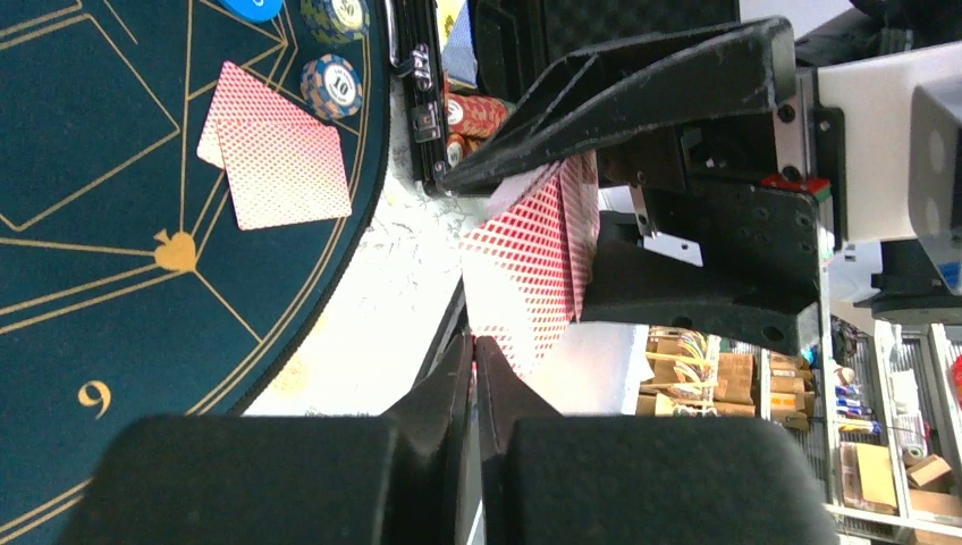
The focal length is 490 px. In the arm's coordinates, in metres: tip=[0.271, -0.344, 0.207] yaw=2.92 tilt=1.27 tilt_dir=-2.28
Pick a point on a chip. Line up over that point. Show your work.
Chip: at (329, 76)
Where the gripper would land: (171, 337)
Error right in the picture ≈ 0.075 m
Error up in the picture ≈ 0.175 m
Picture right, in the arm's axes = (cos(yaw), sin(yaw)) = (cos(2.92), sin(2.92)) = (-0.976, 0.220)
Picture up, in the arm's axes = (-sin(yaw), cos(yaw)) = (-0.220, -0.976)
Move = error right × picture right + error up × picture up = 0.075 × (-0.976, 0.220) + 0.175 × (-0.220, -0.976) = (-0.112, -0.154) m
New position = tip + move = (0.271, -0.344) + (-0.112, -0.154) = (0.159, -0.498) m
Length of the move = √((-0.112)² + (-0.154)²) = 0.190 m
Lined up before moving (within 0.02 m)? 0.190 ≥ 0.02, so no
